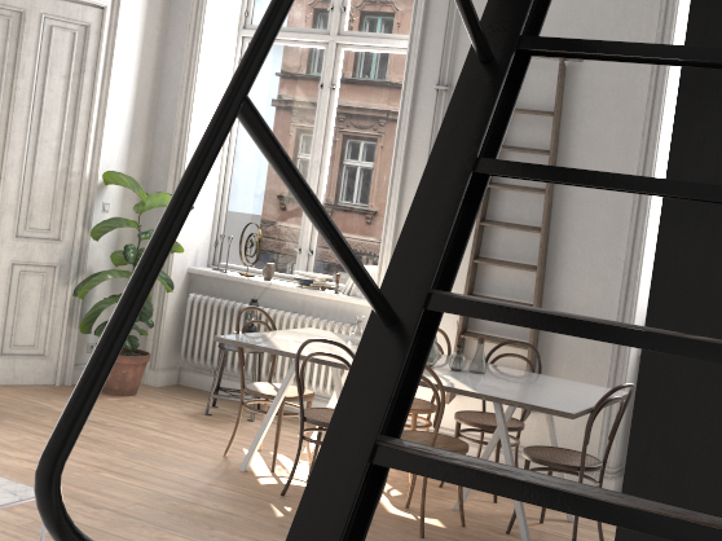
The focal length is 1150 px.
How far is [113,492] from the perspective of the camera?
6.11 meters

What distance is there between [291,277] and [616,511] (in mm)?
7634

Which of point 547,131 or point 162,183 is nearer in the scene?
point 547,131

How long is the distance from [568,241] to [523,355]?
817mm

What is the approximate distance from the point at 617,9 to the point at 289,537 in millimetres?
6324

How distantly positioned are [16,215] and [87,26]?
4.81 feet

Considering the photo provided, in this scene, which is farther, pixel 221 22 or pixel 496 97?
pixel 221 22

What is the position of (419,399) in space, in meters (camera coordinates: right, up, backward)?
(0.38, -0.83, -7.47)

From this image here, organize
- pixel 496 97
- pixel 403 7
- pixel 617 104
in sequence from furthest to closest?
pixel 403 7 > pixel 617 104 > pixel 496 97

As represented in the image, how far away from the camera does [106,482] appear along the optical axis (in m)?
6.28

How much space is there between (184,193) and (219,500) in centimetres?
519

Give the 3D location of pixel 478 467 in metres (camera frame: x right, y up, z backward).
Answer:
(0.16, -0.27, -1.58)

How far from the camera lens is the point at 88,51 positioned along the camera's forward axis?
8376 mm

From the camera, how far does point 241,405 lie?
7.16 m

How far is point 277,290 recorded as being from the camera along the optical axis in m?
8.86

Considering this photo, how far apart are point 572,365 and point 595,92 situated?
179cm

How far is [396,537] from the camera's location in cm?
596

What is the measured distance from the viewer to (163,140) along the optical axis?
9.04 metres

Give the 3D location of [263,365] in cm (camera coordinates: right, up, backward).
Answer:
(-73, -71, -871)

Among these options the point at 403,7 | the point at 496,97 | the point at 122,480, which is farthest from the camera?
the point at 403,7

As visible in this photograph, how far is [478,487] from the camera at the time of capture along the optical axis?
5.11 ft

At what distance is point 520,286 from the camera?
7644mm

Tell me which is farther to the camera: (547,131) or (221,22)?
(221,22)
